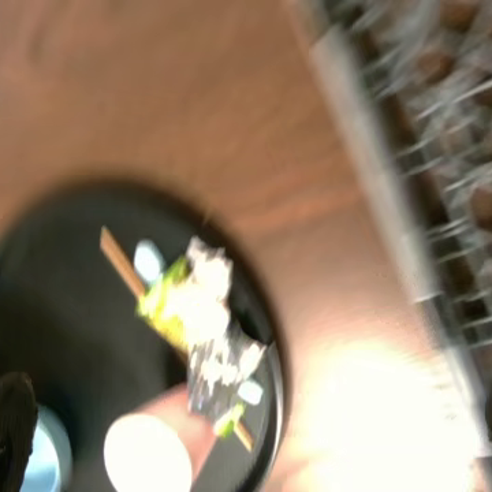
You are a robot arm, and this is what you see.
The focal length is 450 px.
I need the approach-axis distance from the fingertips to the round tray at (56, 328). 31.1 centimeters along the approach axis.
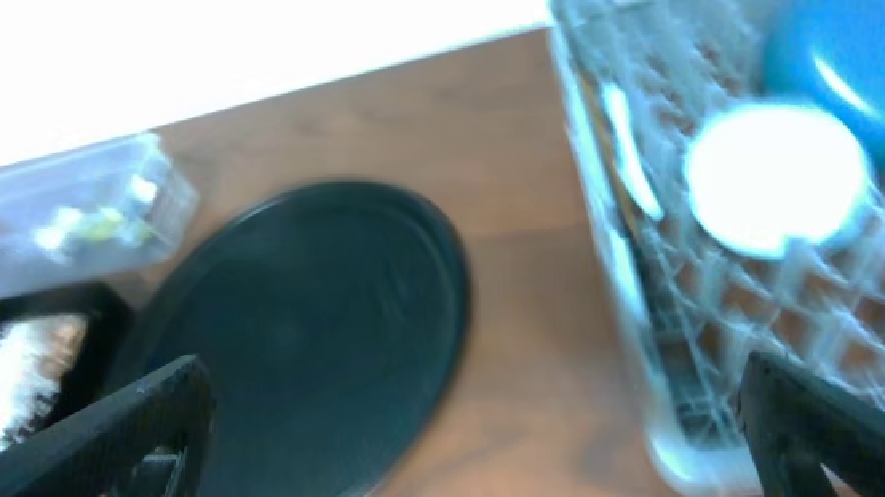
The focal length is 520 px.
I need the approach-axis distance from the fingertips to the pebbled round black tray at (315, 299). 35.3 centimeters along the approach axis.
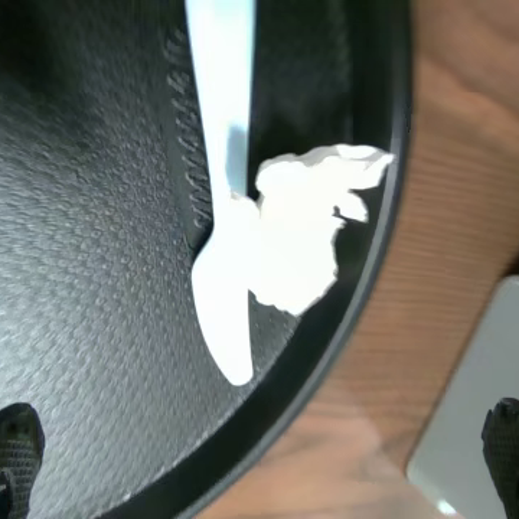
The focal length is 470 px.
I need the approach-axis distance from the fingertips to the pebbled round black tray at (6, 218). 6.8 centimeters along the approach axis.
